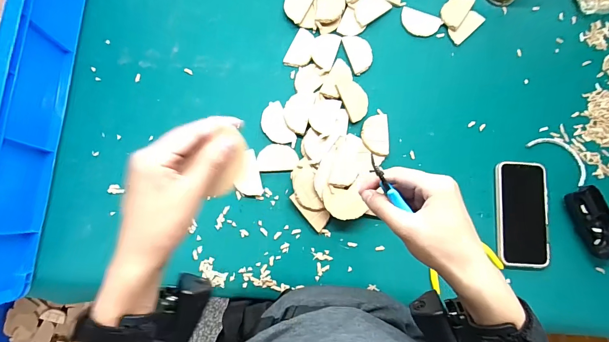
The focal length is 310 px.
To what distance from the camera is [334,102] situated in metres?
0.504

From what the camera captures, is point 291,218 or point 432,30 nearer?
point 291,218

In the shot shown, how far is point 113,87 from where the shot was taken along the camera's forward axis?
502 millimetres

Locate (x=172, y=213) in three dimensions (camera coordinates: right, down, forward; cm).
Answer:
(-9.8, 3.2, 23.1)

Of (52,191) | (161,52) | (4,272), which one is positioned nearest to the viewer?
(4,272)

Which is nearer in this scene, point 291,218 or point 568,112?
point 291,218

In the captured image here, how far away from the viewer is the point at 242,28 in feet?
1.748

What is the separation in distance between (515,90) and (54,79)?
75.3cm

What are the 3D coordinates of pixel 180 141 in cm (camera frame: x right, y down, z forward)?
(-9.7, -2.3, 24.3)

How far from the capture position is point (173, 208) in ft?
0.759

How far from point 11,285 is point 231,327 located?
303mm

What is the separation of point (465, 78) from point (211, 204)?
0.475m

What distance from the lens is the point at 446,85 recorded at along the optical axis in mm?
534

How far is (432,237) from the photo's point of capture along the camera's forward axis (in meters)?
0.248

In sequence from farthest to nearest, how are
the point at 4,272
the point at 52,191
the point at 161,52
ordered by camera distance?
the point at 161,52 > the point at 52,191 > the point at 4,272

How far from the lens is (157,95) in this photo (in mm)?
506

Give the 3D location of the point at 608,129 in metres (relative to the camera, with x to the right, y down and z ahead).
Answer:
(0.513, -0.070, 0.524)

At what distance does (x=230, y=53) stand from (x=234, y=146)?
0.327 metres

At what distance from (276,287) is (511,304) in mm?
307

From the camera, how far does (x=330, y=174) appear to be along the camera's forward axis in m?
0.464

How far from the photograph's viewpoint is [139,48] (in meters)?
0.521

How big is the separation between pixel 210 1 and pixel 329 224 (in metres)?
0.434

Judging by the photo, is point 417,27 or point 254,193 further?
point 417,27
